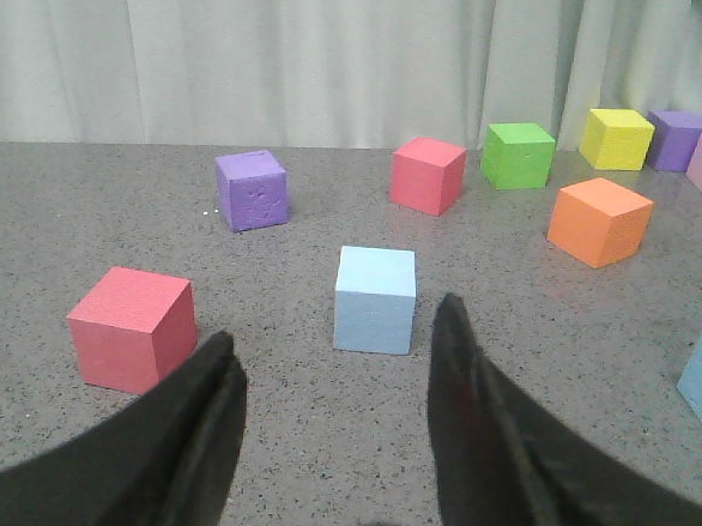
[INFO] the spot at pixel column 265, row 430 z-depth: 16 in
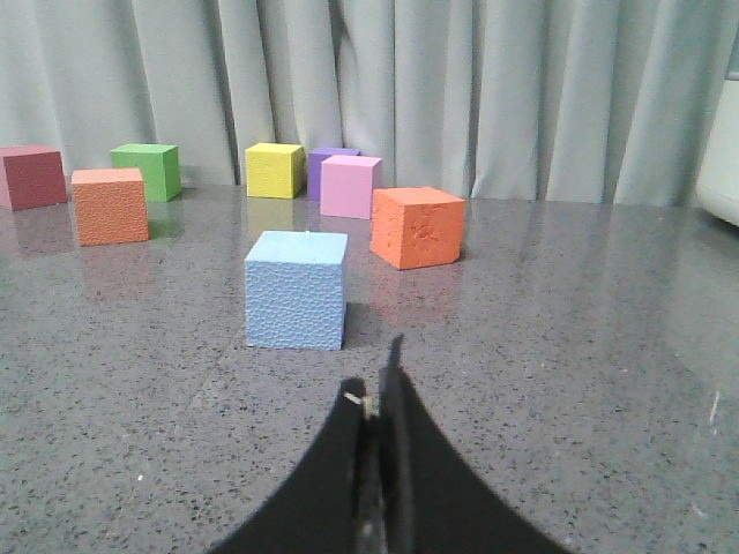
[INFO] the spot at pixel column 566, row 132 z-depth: 29 in
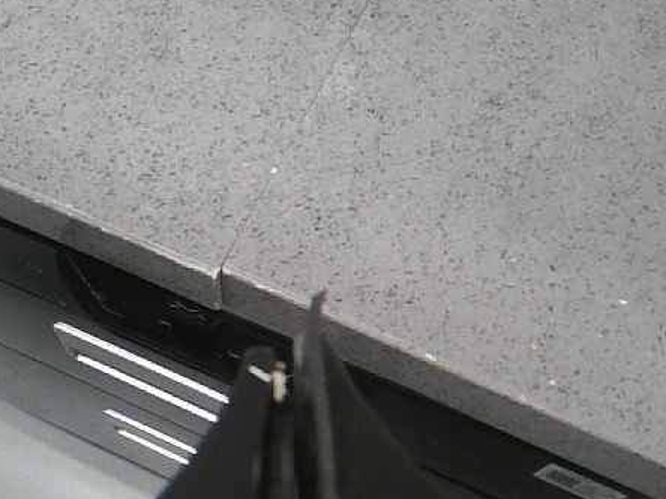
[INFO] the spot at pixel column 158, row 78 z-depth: 14 in
